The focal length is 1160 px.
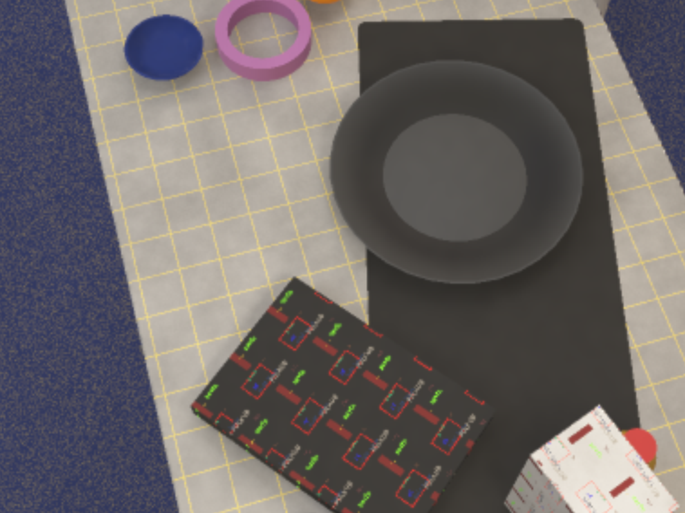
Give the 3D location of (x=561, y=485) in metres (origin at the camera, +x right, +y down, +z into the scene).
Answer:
(0.167, 0.174, 0.887)

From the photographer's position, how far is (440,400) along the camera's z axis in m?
1.066

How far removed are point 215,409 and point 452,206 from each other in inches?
12.25

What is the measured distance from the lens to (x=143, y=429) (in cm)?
198.8

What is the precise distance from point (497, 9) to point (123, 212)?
463 mm

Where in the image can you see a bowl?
[163, 47]

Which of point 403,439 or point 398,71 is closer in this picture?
point 403,439

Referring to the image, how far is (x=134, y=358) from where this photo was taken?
2039mm

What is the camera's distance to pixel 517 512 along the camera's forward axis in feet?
3.364

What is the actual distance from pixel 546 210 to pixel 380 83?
0.218 metres

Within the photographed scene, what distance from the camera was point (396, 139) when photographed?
1.200 metres

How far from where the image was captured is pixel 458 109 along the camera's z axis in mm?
1214

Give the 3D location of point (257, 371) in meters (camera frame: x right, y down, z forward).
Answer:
(-0.078, 0.105, 1.078)

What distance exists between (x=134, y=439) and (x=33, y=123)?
0.658m

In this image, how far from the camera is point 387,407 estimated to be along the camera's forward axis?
1064 mm

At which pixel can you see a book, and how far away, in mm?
[344, 414], 1061 mm

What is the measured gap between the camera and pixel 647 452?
96.4 centimetres

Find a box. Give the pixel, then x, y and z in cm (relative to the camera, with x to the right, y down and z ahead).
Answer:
(588, 499), at (18.6, 18.4, 88.2)
